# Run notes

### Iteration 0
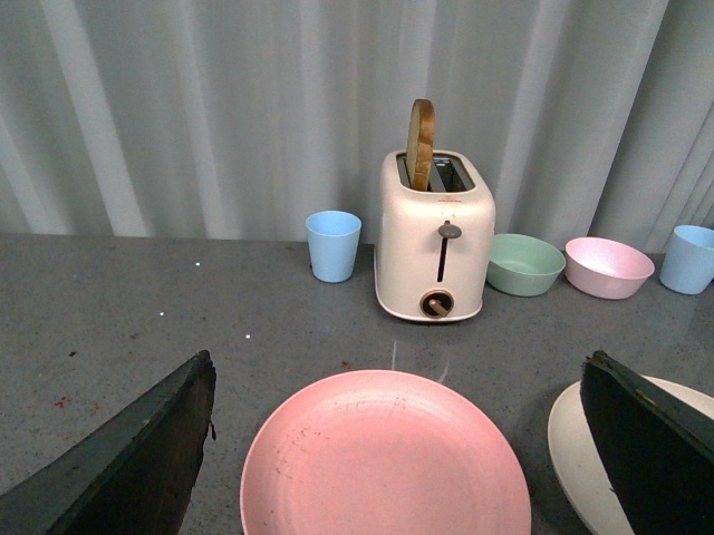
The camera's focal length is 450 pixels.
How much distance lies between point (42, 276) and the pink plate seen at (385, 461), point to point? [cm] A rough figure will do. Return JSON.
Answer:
{"value_cm": 56}
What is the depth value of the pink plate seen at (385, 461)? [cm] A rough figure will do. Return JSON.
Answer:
{"value_cm": 40}
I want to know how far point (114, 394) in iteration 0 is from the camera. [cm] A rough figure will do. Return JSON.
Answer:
{"value_cm": 46}

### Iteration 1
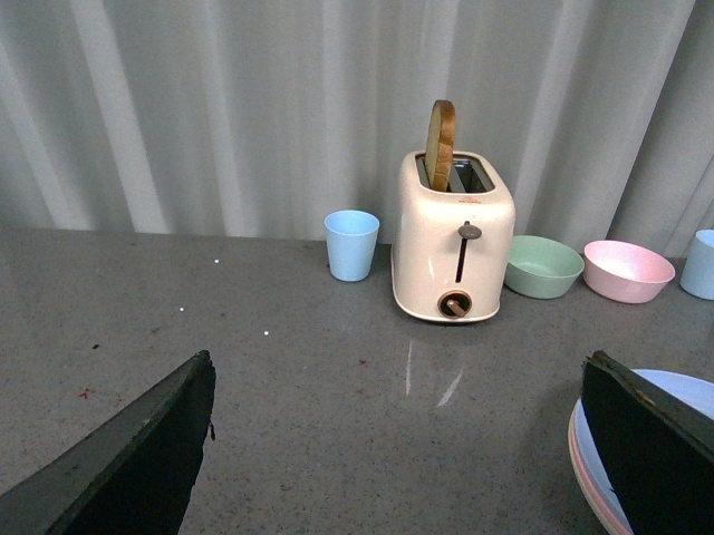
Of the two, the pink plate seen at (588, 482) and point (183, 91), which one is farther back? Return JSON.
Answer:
{"value": "point (183, 91)"}
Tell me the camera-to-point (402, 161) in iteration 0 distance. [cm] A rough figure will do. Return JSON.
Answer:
{"value_cm": 62}
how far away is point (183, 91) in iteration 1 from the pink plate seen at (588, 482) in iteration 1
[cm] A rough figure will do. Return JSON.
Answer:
{"value_cm": 69}
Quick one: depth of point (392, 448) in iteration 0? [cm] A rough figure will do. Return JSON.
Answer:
{"value_cm": 41}
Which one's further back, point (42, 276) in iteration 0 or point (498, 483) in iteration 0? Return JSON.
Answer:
{"value": "point (42, 276) in iteration 0"}
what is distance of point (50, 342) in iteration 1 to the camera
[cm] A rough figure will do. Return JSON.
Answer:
{"value_cm": 52}
